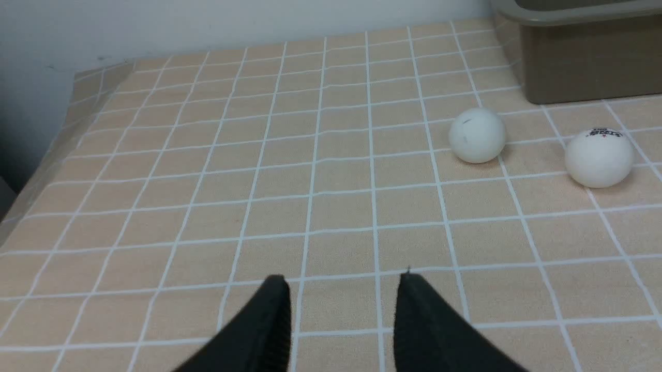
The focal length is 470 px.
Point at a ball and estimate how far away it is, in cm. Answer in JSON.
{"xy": [598, 151], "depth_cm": 29.2}
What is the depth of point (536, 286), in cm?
26.5
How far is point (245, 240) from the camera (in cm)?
32.4
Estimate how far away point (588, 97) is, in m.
0.379
